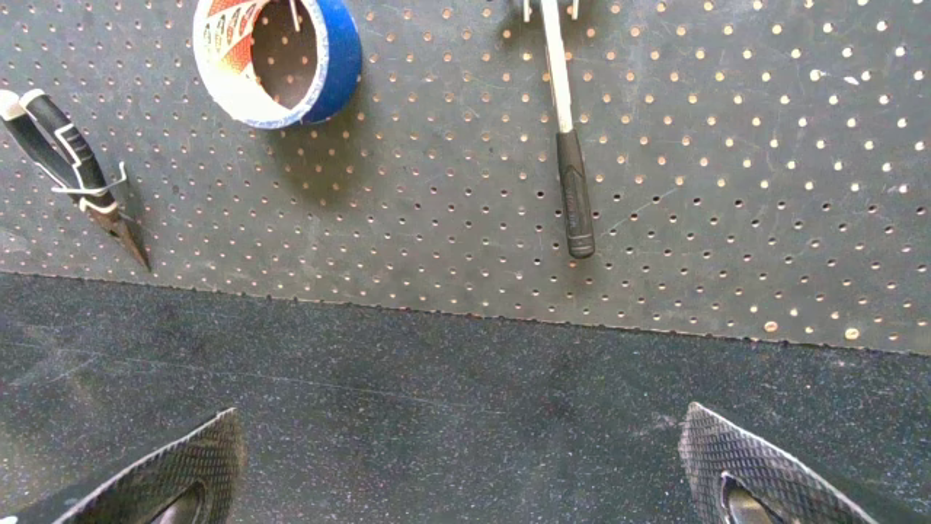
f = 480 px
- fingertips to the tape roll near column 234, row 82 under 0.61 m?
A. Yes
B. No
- A.
